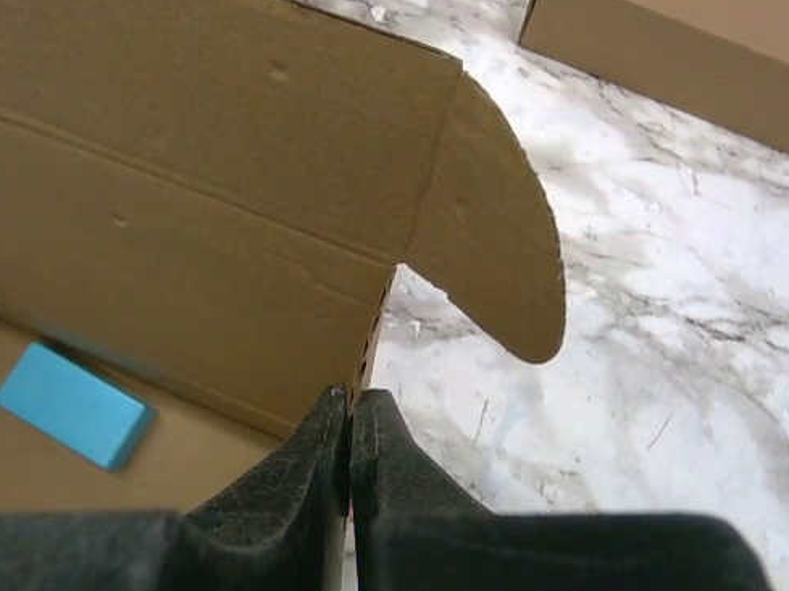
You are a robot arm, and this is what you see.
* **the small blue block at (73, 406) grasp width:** 28 millimeters
